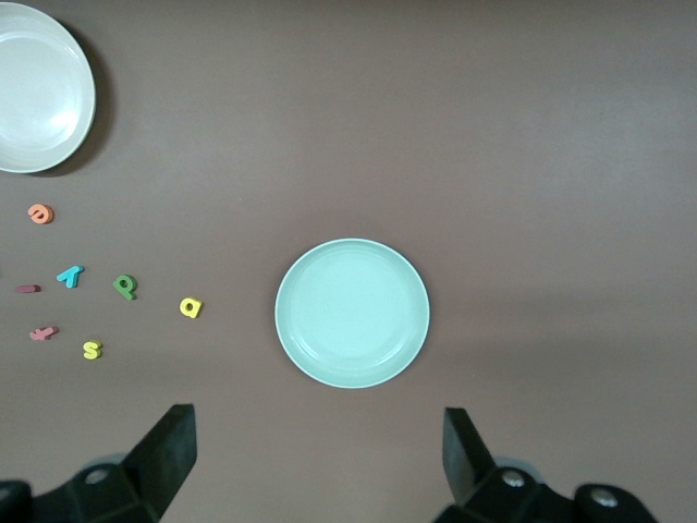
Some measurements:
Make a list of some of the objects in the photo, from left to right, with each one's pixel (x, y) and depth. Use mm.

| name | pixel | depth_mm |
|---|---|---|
| orange letter | [40, 214] | 551 |
| white plate | [47, 85] | 529 |
| blue letter | [70, 276] | 561 |
| yellow letter | [93, 349] | 574 |
| yellow letter | [191, 307] | 570 |
| turquoise plate | [351, 313] | 563 |

